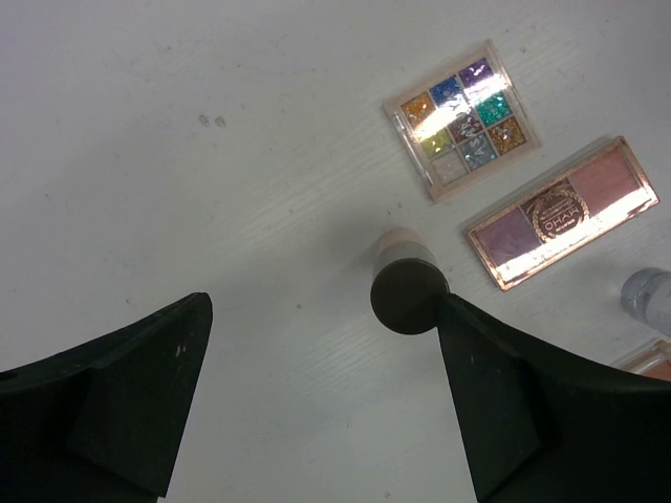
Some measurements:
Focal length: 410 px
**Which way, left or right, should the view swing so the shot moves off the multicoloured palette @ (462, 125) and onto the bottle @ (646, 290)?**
Right

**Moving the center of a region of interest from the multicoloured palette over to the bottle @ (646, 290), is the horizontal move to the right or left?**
Right

